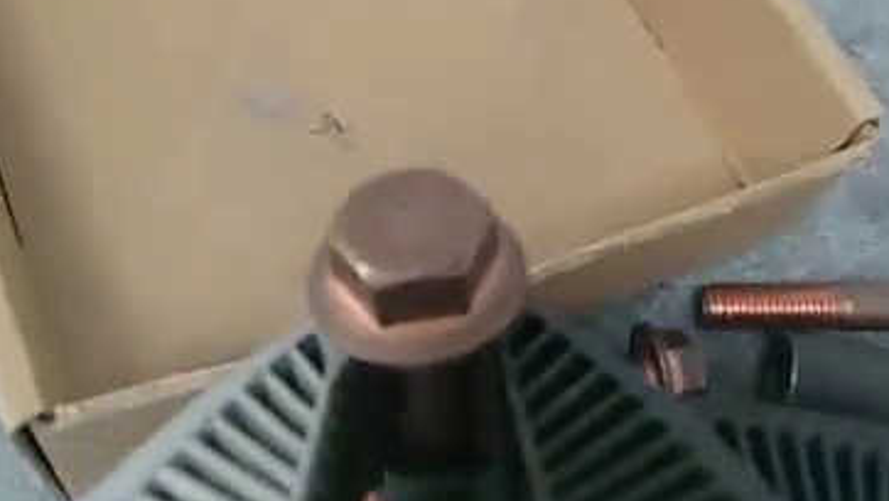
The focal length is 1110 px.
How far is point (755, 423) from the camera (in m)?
0.139
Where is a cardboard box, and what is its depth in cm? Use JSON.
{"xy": [173, 15], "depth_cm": 24.1}
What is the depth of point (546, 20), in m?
0.255
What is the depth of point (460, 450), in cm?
11.7
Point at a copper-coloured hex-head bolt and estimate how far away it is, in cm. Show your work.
Position in the image: (418, 268)
Endpoints: (313, 268), (524, 268)
Size in the image = 524 - 313 = 211 px
Real size: about 2.1 cm
Distance = focal length * real size / size in the image = 1110 * 2.1 / 211 = 11.0 cm
